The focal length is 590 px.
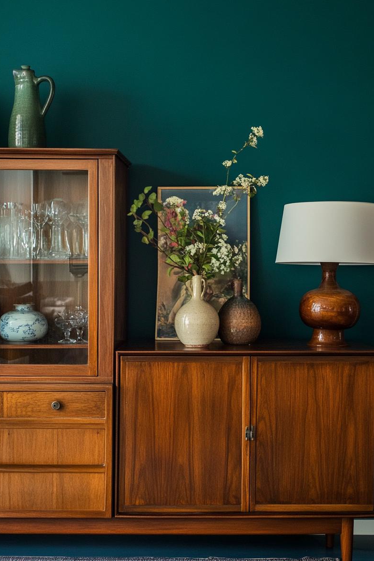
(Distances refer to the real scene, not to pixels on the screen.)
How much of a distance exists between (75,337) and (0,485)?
2.12 feet

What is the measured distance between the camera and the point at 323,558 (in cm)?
251

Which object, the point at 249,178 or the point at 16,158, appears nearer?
the point at 16,158

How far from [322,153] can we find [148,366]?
1.31 meters

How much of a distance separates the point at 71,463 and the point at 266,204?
144 centimetres

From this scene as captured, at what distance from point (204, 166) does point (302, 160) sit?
18.3 inches

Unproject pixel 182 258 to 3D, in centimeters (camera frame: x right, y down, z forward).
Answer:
(-2, -9, 258)

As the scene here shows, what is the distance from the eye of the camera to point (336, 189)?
2.80 m

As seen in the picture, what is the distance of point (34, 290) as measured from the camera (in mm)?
2420

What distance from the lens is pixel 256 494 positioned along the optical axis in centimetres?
236

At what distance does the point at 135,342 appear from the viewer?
2.64 meters

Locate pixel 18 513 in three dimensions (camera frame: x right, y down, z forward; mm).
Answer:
(-664, 920, 2342)

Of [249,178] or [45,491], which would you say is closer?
[45,491]

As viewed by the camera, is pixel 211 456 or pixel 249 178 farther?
pixel 249 178

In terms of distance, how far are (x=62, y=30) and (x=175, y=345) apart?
5.17ft

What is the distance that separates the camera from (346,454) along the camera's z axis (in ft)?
7.74

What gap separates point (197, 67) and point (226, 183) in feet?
1.88

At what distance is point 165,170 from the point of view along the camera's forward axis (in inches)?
110

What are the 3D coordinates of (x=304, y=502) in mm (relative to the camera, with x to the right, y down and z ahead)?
(465, 876, 2362)

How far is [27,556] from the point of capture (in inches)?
98.1

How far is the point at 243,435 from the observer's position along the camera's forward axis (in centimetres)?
236
